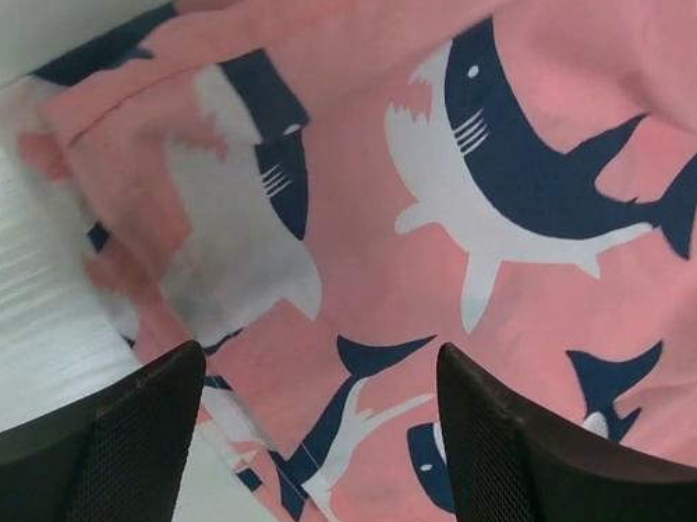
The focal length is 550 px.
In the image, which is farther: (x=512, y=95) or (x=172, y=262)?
(x=512, y=95)

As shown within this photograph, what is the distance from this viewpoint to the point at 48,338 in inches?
6.08

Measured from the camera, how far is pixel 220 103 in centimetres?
15.2

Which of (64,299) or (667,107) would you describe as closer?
(64,299)

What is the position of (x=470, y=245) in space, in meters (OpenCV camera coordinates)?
(0.045, -0.006, 0.206)

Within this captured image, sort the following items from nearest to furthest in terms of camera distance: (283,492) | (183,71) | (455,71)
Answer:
(183,71) → (455,71) → (283,492)

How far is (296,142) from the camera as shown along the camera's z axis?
16.6cm

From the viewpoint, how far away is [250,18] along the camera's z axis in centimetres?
14.5

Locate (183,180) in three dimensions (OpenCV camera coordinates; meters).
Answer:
(-0.047, -0.023, 0.157)

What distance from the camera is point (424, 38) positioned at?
16.9 cm

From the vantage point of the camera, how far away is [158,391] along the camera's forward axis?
110mm

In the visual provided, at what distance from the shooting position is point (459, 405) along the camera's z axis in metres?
0.118

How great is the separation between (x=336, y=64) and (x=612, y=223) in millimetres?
139

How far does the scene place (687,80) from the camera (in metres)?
0.216

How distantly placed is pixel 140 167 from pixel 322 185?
2.16 inches

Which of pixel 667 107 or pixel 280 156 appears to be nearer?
pixel 280 156

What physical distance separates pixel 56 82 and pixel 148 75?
22mm

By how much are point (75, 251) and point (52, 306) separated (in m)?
0.018

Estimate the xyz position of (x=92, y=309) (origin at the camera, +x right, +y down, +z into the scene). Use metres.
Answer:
(-0.074, 0.014, 0.156)

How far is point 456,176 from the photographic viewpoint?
0.634 feet

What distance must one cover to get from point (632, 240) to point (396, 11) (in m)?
0.148

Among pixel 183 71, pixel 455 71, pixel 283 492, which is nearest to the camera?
pixel 183 71

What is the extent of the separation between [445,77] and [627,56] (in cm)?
7.4
